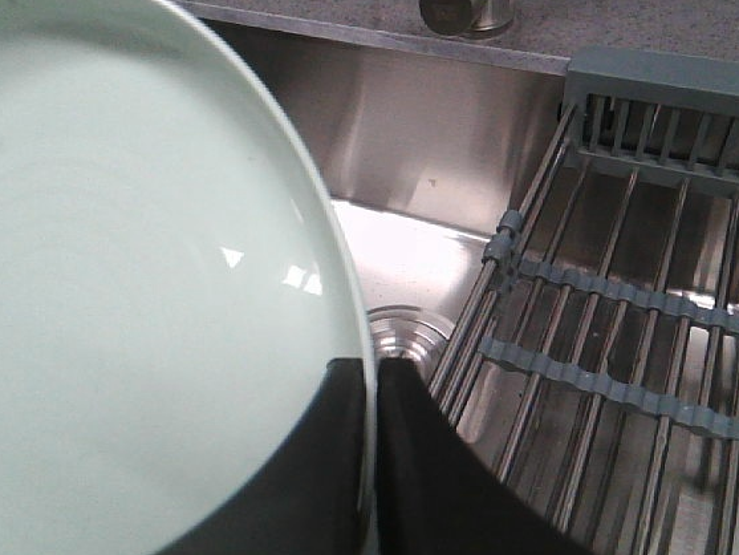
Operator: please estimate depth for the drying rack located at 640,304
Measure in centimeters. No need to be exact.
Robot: 41 centimetres
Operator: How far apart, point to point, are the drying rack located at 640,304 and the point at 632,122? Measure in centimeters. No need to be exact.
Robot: 14 centimetres
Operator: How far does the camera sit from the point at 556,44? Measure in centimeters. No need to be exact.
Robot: 46 centimetres
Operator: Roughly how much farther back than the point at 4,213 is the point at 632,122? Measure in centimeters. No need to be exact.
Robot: 30 centimetres
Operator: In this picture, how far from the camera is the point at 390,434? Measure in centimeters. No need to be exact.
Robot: 9 centimetres
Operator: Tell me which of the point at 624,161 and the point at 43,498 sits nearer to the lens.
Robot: The point at 43,498
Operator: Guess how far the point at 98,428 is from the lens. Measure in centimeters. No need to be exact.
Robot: 16 centimetres
